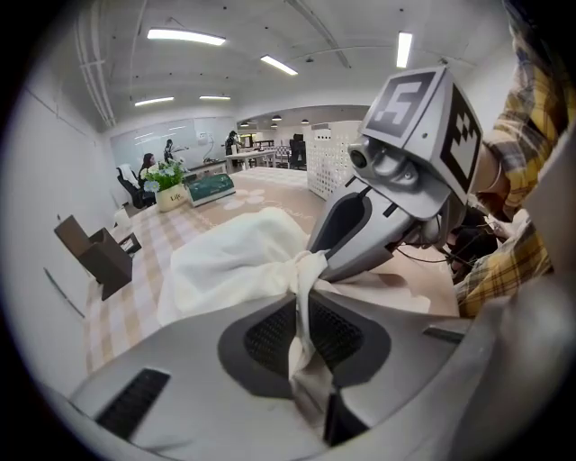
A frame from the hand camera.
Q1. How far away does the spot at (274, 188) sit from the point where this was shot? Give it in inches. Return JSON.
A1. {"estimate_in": 20.3}

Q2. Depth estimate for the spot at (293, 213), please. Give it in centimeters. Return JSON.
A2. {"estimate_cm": 34.3}

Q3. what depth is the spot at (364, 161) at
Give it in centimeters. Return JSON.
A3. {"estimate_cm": 10.9}

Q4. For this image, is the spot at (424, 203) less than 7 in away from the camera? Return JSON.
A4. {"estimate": true}

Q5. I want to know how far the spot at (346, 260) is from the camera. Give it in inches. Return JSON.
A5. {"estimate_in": 4.3}

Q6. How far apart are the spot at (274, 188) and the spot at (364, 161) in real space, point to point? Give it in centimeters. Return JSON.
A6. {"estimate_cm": 44.2}

